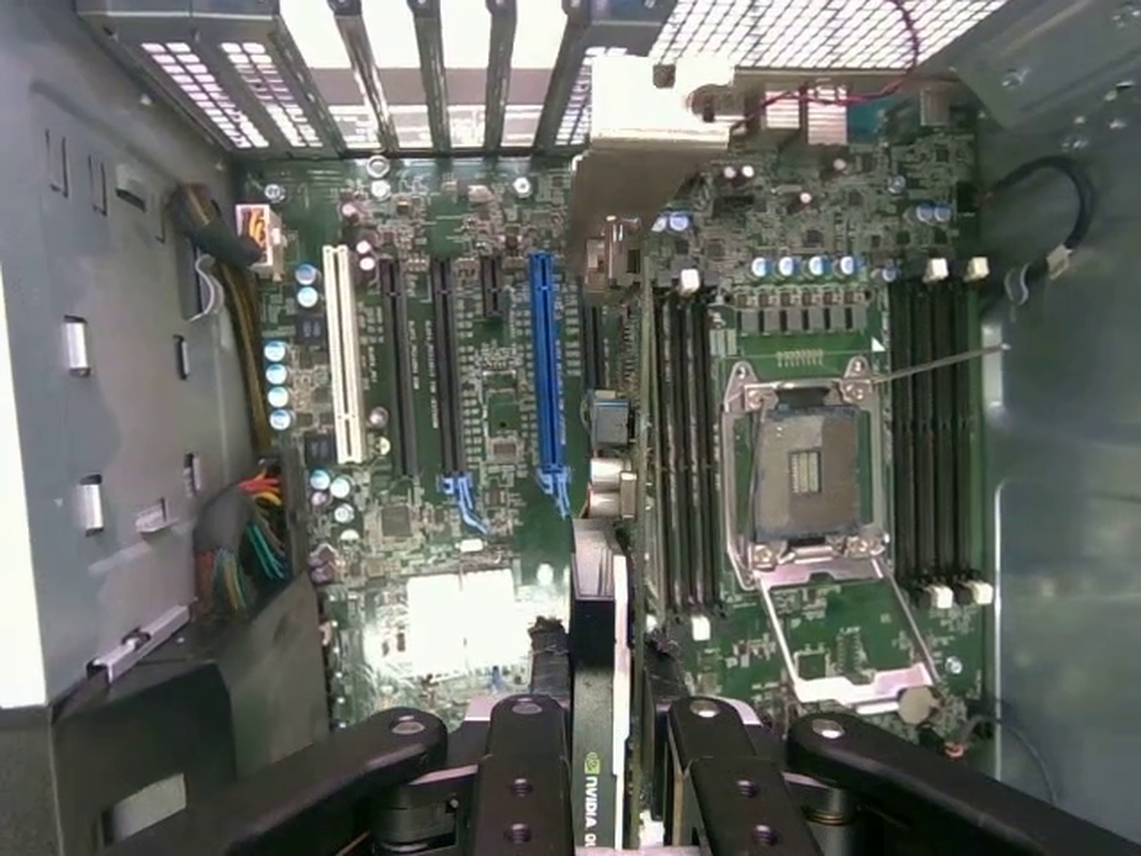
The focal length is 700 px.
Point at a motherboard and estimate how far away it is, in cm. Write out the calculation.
Location: (450, 378)
Edge pixels: (287, 448), (975, 424)
Size in the image = √((975 - 287)² + (448 - 424)²) = 688 px
Real size ≈ 30.7 cm
Distance = focal length × real size / size in the image = 700 × 30.7 / 688 = 31.2 cm
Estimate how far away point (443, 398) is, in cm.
29.4
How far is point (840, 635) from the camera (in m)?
0.328
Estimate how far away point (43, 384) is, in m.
0.152
